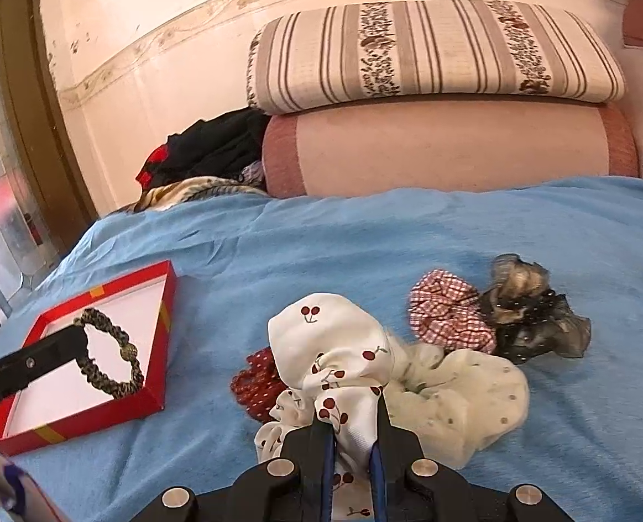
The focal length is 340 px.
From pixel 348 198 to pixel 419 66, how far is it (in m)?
0.276

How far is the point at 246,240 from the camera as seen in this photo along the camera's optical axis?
1.591 ft

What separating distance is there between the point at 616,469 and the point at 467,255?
261 mm

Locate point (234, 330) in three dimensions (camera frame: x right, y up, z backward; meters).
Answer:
(-0.089, -0.068, -0.331)

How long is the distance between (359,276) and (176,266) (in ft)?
0.982

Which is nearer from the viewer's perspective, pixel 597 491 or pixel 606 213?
pixel 597 491

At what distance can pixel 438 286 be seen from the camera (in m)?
0.272

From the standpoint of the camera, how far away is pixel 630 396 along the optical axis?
0.509ft

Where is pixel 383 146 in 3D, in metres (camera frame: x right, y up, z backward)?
(0.112, 0.216, -0.602)

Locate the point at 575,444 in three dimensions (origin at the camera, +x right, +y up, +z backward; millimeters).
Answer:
(154, -106, -139)

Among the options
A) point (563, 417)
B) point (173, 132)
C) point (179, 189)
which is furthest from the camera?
point (173, 132)

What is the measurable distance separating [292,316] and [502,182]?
22.83 inches

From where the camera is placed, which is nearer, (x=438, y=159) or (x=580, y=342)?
(x=580, y=342)

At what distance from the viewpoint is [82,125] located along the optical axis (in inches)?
40.28

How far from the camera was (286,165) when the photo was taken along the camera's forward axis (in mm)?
677

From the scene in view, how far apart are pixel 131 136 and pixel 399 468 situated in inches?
51.70

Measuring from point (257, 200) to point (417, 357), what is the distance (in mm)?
537

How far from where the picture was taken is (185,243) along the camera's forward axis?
0.575 m

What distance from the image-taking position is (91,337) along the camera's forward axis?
14.58 inches

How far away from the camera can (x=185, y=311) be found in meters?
0.383

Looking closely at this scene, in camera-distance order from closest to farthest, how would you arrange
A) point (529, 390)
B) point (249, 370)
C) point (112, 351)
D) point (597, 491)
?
point (597, 491)
point (529, 390)
point (249, 370)
point (112, 351)

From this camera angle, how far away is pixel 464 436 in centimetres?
15.1

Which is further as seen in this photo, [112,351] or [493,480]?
[112,351]
